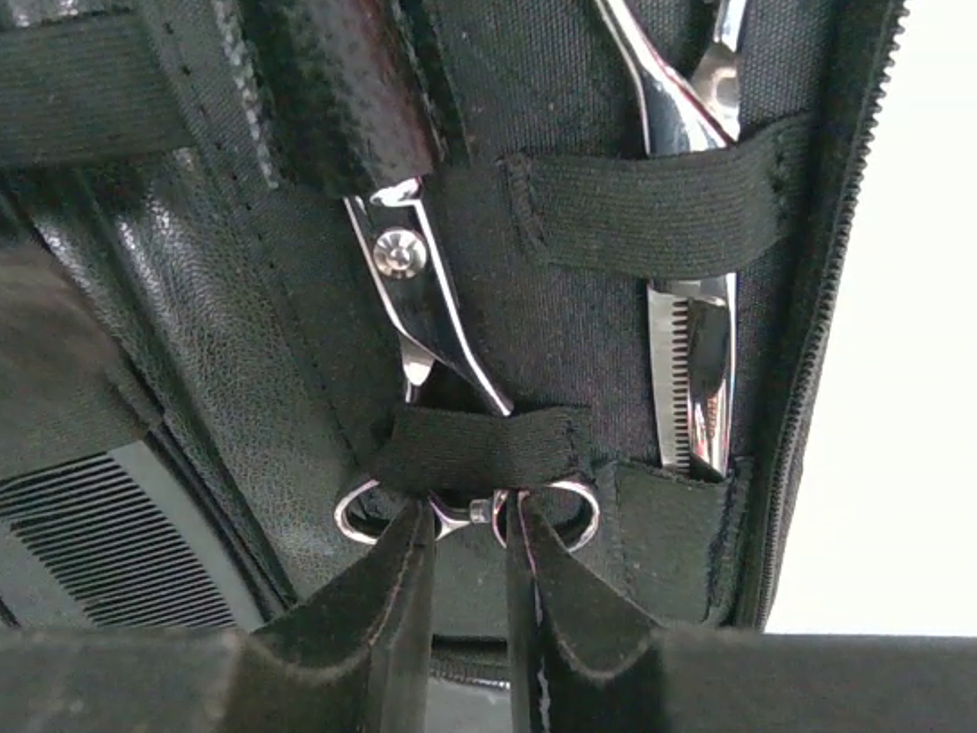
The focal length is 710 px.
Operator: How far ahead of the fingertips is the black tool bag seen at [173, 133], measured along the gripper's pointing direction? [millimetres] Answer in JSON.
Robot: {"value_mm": 13}
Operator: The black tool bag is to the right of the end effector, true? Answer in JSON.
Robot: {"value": false}
